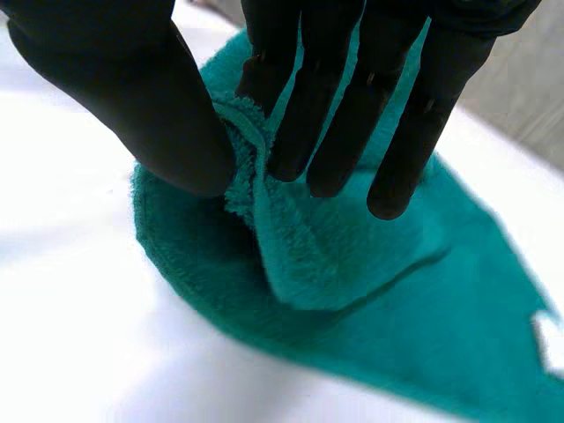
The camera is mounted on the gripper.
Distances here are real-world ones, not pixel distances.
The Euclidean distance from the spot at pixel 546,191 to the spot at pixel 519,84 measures 8.7 in.
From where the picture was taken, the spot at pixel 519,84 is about 24.4 in away.
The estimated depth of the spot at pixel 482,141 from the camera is 23.5 in.
